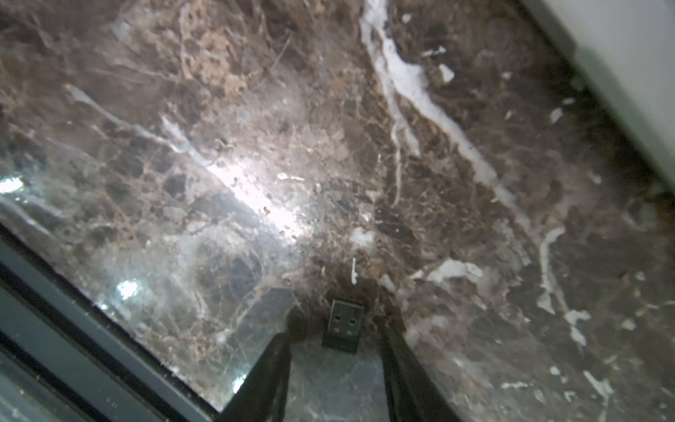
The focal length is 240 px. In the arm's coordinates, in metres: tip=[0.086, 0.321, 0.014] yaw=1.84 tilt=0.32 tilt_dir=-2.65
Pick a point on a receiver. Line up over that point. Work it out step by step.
Receiver: at (343, 325)
Spot straight below the gripper: (337, 344)
Offset right in the picture ~ 0.002 m
Offset up in the picture ~ 0.008 m
Picture right, in the arm's axes = (cos(yaw), sin(yaw)) = (cos(1.84), sin(1.84)) = (-0.266, 0.964)
Picture up, in the arm's axes = (-sin(yaw), cos(yaw)) = (-0.964, -0.266)
Move = offset right * picture right + offset up * picture up = 0.002 * (-0.266, 0.964) + 0.008 * (-0.964, -0.266) = (-0.008, 0.000) m
New position = tip + move = (0.086, 0.321) + (-0.008, 0.000) = (0.078, 0.321) m
Distance to move = sqrt((-0.008)**2 + 0.000**2) = 0.008 m
Lined up already (within 0.02 m)? 0.008 < 0.02, so yes
